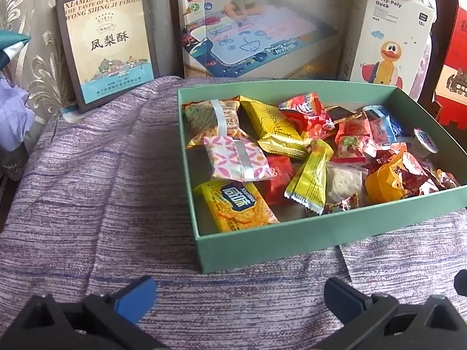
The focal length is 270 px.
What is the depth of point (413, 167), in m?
0.281
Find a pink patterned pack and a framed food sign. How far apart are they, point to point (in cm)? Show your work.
Pink patterned pack: at (237, 157), depth ≈ 26.2 cm
Framed food sign: at (107, 44), depth ≈ 34.8 cm
Difference in the image plane ≈ 33.0 cm
Depth difference = 34.8 − 26.2 = 8.6 cm
Total distance = √(difference in the image plane² + depth difference²) = √(33.0² + 8.6²) = 34.1 cm
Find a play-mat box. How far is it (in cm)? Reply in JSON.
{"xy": [254, 36], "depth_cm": 39.8}
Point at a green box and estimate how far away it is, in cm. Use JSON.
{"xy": [325, 237], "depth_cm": 22.0}
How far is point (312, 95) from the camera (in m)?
0.344
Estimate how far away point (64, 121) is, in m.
0.380
